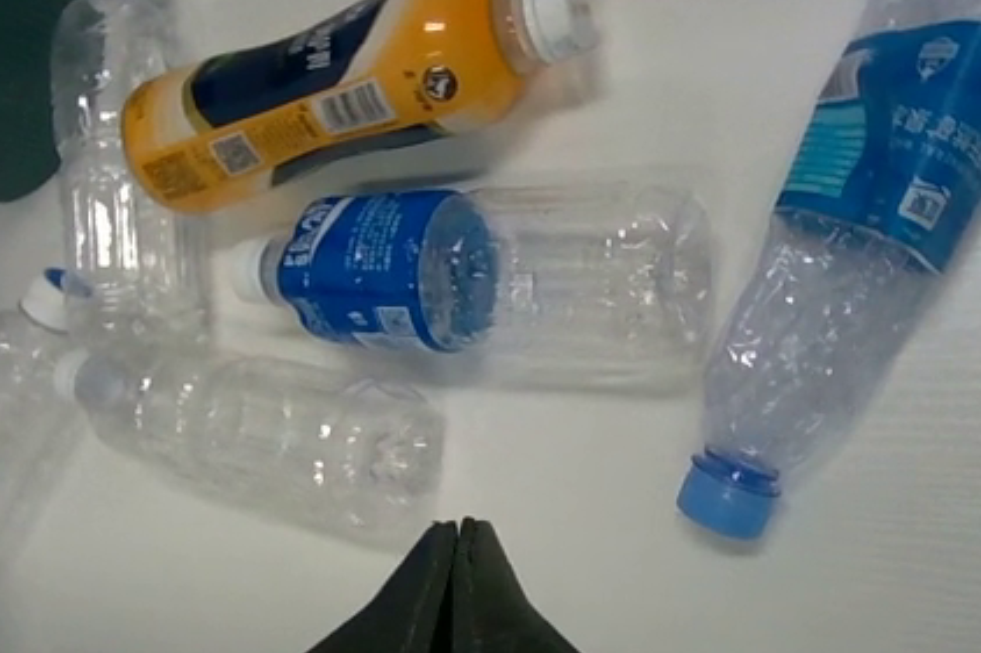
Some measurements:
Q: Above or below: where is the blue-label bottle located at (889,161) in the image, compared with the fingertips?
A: above
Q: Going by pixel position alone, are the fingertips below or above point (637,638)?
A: above
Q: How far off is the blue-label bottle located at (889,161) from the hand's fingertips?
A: 203 mm
